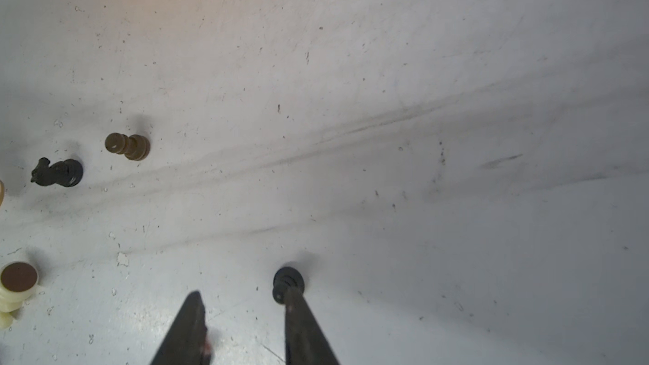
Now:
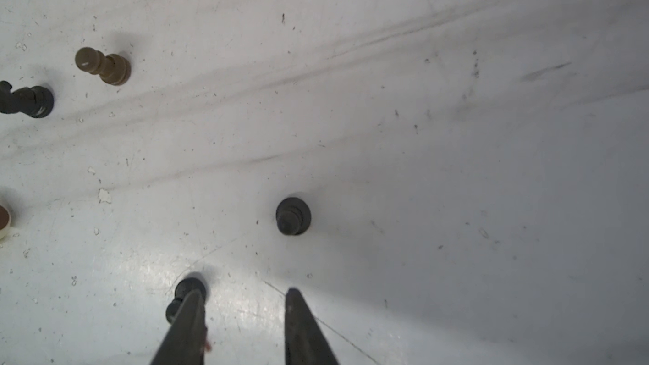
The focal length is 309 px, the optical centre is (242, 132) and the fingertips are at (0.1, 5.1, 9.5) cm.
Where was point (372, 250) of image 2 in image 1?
[359, 319]
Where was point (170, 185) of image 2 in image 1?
[181, 251]
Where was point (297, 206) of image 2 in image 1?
[292, 276]
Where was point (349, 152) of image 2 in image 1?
[337, 226]
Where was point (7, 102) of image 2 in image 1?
[44, 176]
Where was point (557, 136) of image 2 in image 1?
[515, 218]
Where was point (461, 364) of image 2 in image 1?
out of view
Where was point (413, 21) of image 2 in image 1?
[387, 114]
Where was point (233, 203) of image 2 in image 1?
[236, 270]
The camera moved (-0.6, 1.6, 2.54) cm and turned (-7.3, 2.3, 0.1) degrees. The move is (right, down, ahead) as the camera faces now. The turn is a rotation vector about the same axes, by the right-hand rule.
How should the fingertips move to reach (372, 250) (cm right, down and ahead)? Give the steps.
Match in image 1: (359, 319)
Lens distortion: small
Without the rotation = (359, 319) rotated by (7.3, -2.3, -0.1) degrees = (338, 267)
Parallax in x = 338 − 372 = -34 px
Pixels from centre = 338 − 242 = 96 px
Depth = (focal length × move right − pixels from centre × move ahead) ÷ parallax = (309 × (-0.6) − 96 × 2.54) ÷ (-34) = (-185.4 − 243.84) ÷ (-34) = -429.24 ÷ (-34) = 12.6 cm
Right of the camera ≈ 5.3 cm
Down from the camera ≈ 4.5 cm
From the fingertips = (right, down, depth) − fingertips = (5.3, 4.5, 12.6) − (0.1, 5.1, 9.5) = (5.2, -0.6, 3.1) cm
Would closing now pinch that exact spot? no
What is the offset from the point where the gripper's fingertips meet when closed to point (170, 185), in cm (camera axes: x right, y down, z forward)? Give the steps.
Match in image 1: (181, 251)
Lens distortion: small, but non-square pixels can throw off triangulation
Estimated depth ≈ 15.8 cm
Right of the camera ≈ -3.7 cm
Down from the camera ≈ 2.5 cm
From the fingertips = (right, down, depth) − fingertips = (-3.7, 2.5, 15.8) − (0.1, 5.1, 9.5) = (-3.8, -2.6, 6.3) cm
Would closing now pinch that exact spot? no
